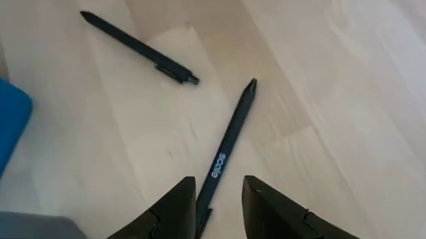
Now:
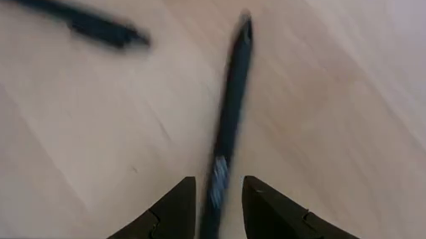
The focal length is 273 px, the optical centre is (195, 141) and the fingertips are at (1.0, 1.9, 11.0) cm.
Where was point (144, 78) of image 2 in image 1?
[190, 101]
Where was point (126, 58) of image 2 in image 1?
[183, 89]
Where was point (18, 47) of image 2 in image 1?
[122, 72]
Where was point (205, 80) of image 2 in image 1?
[224, 109]
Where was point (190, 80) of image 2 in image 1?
[215, 107]
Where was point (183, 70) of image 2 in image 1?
[213, 101]
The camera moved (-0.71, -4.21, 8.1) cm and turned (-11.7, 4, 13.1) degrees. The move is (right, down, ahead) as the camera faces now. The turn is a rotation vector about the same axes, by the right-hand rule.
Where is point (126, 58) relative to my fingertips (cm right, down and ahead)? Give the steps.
In image 1: (183, 89)
Lens distortion: small
Without the rotation = (183, 89) rotated by (11.7, -4, -13.1) degrees = (144, 35)
Disparity in y = 35 - 58 = -23 px
Pixels from centre = 35 - 141 = -106 px
Depth = (focal length * move down - pixels from centre * move ahead) / disparity = (273 * (-4.21) - (-106) * 8.1) / (-23) = (-1149.33 - (-858.6)) / (-23) = -290.73 / (-23) = 12.6 cm
Right of the camera = (x - centre x) * depth / focal length = (126 - 195) * 12.6 / 273 = -3.2 cm
Down from the camera = (y - centre y) * depth / focal length = (58 - 141) * 12.6 / 273 = -3.8 cm
From the fingertips = (right, down, depth) - fingertips = (-3.2, -3.8, 12.6) - (1.0, 1.9, 11.0) = (-4.2, -5.7, 1.6) cm
Between the fingers? no
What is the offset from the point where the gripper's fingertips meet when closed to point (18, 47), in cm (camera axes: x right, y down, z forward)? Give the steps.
In image 1: (122, 72)
Lens distortion: small
Without the rotation = (122, 72) rotated by (11.7, -4, -13.1) degrees = (73, 30)
Disparity in x = 73 - 18 = 55 px
Pixels from centre = 73 - 195 = -122 px
Depth = (focal length * move right - pixels from centre * move ahead) / disparity = (273 * (-0.71) - (-122) * 8.1) / 55 = (-193.83 - (-988.2)) / 55 = 794.37 / 55 = 14.4 cm
Right of the camera = (x - centre x) * depth / focal length = (18 - 195) * 14.4 / 273 = -9.3 cm
Down from the camera = (y - centre y) * depth / focal length = (47 - 141) * 14.4 / 273 = -5.0 cm
From the fingertips = (right, down, depth) - fingertips = (-9.3, -5.0, 14.4) - (1.0, 1.9, 11.0) = (-10.3, -6.9, 3.4) cm
Between the fingers? no
